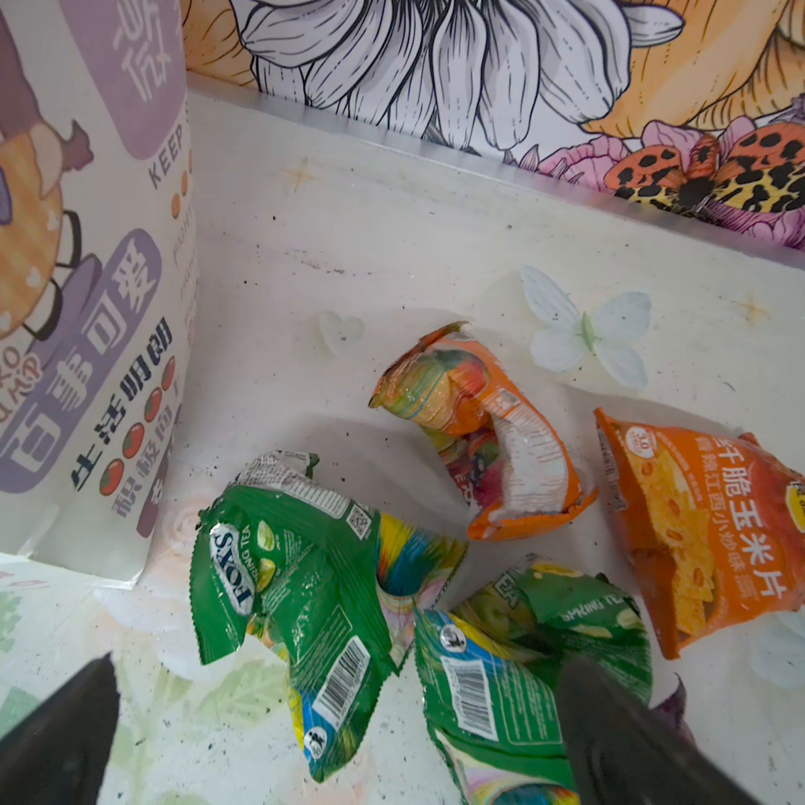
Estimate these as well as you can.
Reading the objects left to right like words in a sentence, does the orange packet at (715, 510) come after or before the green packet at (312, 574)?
after
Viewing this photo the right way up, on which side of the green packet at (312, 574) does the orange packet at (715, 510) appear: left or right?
right
